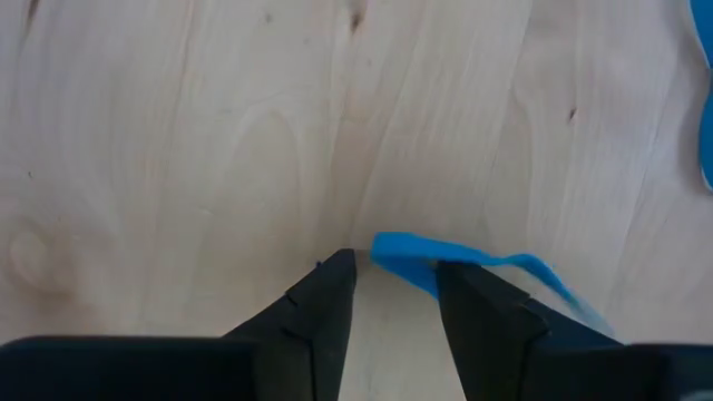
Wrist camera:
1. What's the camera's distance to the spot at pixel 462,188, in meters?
Roughly 0.092 m.
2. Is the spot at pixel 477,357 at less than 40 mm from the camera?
no
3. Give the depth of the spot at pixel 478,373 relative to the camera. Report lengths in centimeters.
7.6 cm from the camera.
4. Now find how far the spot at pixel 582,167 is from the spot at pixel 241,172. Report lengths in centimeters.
I'd say 8.7 cm.
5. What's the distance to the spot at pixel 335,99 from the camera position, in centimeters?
Depth: 9.1 cm.
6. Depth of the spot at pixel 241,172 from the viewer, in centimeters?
Around 9.3 cm.
